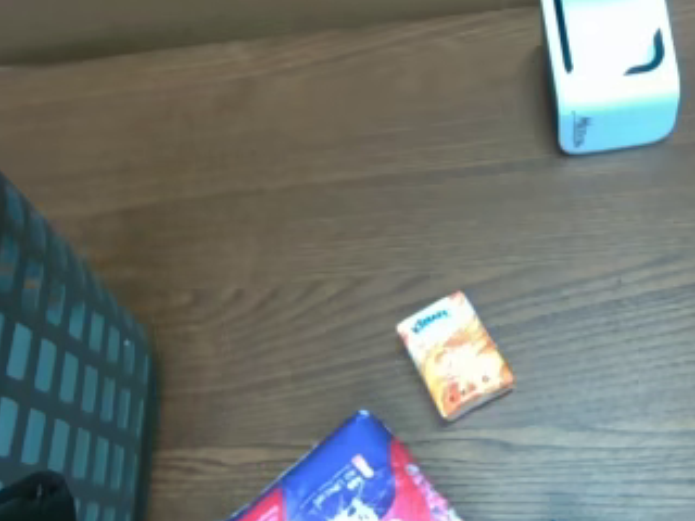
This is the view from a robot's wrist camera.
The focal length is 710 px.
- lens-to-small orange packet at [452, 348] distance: 0.475 m
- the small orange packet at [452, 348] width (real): 0.051 m
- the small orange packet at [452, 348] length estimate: 0.076 m
